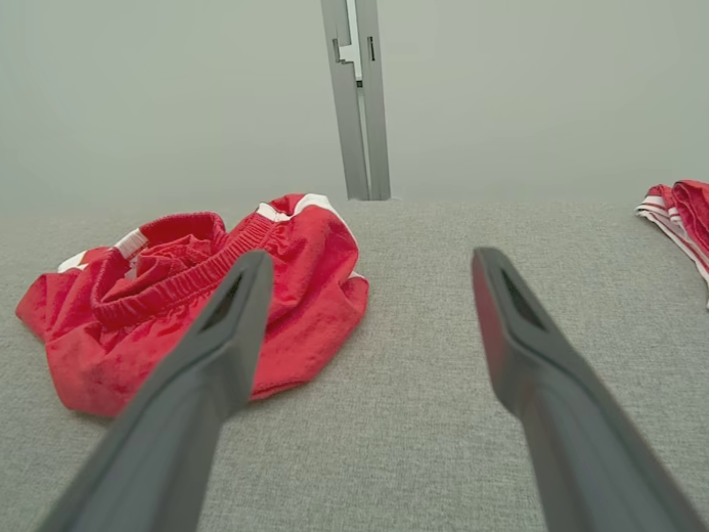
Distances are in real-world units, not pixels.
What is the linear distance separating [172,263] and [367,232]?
7.66 inches

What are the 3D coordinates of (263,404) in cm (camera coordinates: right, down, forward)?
(-5.1, 7.7, 29.0)

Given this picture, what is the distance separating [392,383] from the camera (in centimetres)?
29.2

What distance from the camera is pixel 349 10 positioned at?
2.347 feet

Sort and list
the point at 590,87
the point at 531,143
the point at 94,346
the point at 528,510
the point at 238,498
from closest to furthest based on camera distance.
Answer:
the point at 528,510, the point at 238,498, the point at 94,346, the point at 590,87, the point at 531,143

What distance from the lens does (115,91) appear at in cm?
85.3

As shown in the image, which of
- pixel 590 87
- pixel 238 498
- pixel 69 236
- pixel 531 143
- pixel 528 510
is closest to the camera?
pixel 528 510

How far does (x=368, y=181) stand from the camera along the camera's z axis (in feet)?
2.790

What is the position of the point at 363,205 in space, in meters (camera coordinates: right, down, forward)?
(0.009, -0.063, 0.522)

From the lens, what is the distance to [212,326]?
0.089m

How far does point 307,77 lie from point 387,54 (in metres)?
0.131

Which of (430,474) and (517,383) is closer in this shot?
(517,383)

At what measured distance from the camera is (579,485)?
0.211ft

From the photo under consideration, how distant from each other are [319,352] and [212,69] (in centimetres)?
65.7

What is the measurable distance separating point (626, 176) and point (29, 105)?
40.89 inches

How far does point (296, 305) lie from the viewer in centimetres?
29.8

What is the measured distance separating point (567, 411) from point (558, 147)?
2.516 feet

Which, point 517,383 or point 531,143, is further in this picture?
point 531,143

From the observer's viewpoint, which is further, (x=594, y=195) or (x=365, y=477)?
(x=594, y=195)

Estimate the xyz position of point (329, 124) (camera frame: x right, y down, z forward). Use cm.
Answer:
(-4.0, -23.1, 81.0)

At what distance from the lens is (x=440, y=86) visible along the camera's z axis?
744 millimetres

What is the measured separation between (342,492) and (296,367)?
71 millimetres

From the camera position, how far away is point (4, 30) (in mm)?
831
